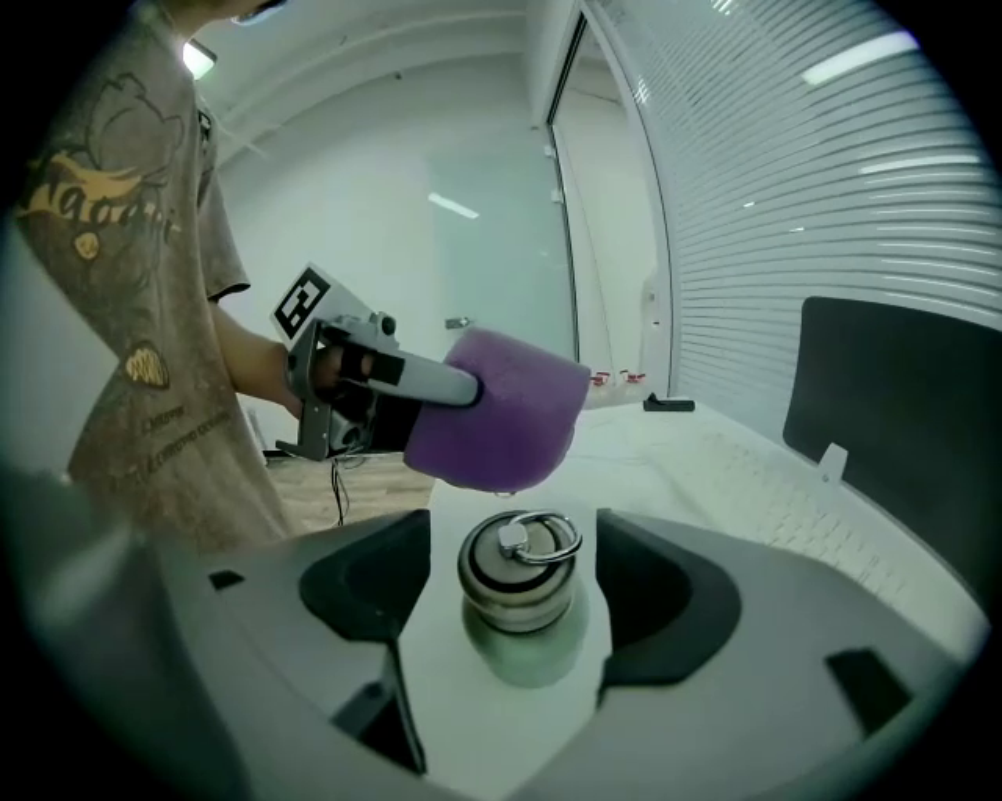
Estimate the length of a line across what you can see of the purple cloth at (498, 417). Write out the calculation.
Physical size ≈ 11.0 cm
Edge pixels: (472, 486), (527, 345)
Size in the image = √((527 - 472)² + (486 - 345)²) = 151 px
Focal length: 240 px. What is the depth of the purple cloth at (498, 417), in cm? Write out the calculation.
Depth = focal length · physical size / size in the image = 240 · 11.0 / 151 = 17.5 cm
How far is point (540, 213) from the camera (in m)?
1.299
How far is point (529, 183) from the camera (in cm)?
123.6
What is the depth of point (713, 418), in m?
0.411
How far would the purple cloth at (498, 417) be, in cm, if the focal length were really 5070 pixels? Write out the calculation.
Depth = focal length · physical size / size in the image = 5070 · 11.0 / 151 = 369.3 cm
